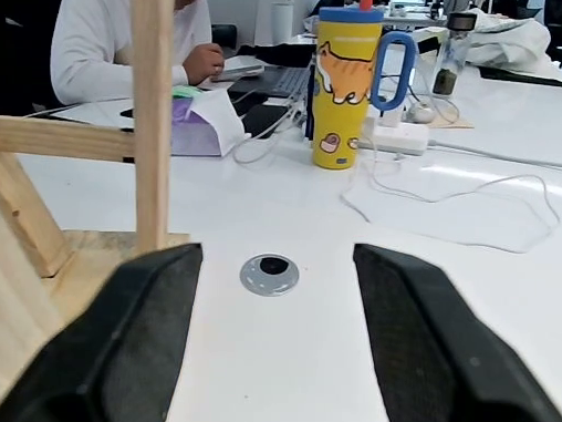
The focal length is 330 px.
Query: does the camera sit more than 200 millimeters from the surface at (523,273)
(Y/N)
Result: Y
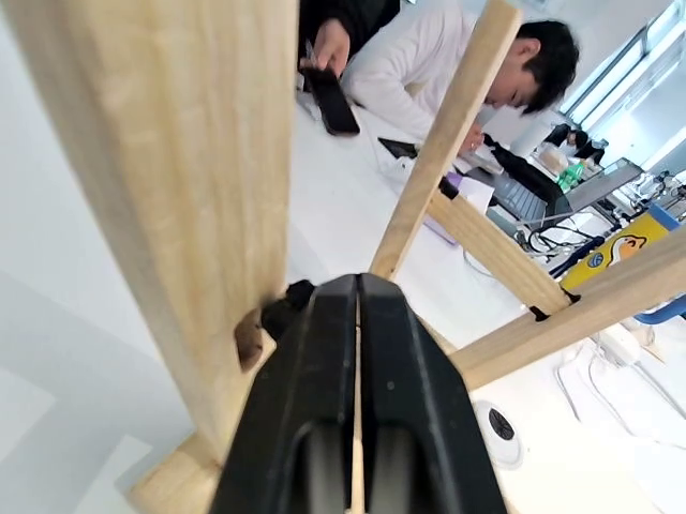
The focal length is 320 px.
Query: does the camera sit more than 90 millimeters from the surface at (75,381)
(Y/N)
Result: Y
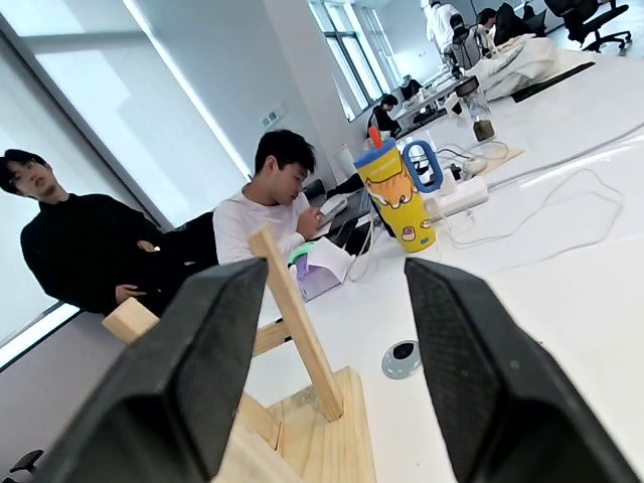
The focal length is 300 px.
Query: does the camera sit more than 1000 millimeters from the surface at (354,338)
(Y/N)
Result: N
